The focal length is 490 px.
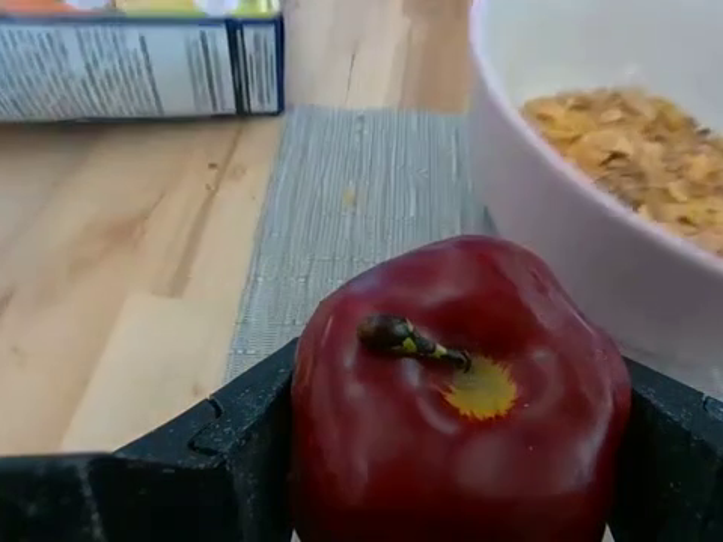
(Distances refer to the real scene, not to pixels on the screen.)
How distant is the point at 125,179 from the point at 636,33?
24.2 cm

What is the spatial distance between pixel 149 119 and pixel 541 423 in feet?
0.816

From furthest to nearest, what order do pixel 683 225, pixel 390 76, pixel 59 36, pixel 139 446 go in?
pixel 390 76
pixel 59 36
pixel 683 225
pixel 139 446

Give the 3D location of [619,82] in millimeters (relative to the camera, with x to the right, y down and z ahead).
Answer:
(123, -90, 222)

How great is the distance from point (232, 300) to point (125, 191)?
0.079 meters

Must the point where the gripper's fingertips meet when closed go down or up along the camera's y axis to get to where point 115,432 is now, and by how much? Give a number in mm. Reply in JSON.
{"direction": "down", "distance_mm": 35}

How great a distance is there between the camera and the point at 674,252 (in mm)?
103

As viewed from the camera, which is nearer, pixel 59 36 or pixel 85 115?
pixel 59 36

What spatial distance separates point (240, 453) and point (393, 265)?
0.126 feet

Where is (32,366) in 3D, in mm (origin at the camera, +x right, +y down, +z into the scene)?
(-118, 35, 183)

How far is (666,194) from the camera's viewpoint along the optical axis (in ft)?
0.589

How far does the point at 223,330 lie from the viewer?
0.626 ft

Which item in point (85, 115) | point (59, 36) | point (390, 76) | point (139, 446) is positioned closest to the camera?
point (139, 446)

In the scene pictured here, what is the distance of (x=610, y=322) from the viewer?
14.5 cm

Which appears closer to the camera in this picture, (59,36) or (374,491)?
(374,491)

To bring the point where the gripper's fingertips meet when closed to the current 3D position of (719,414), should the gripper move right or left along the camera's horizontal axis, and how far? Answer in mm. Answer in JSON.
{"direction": "right", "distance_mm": 33}

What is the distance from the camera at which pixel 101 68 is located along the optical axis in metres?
0.214

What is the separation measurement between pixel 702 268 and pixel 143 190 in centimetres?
21.9

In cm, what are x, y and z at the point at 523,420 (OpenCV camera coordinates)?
(2.3, 2.2, 6.9)

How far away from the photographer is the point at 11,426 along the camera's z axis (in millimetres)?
171

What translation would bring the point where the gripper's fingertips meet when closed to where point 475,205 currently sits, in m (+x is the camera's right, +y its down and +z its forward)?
(0.036, -0.051, 0.118)

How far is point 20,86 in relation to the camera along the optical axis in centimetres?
21.1

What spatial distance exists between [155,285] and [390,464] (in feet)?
0.526

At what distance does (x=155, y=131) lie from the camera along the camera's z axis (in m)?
0.250

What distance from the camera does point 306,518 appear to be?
74 millimetres

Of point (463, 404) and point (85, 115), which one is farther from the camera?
point (85, 115)

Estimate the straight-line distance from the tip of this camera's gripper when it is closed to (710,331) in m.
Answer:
0.073
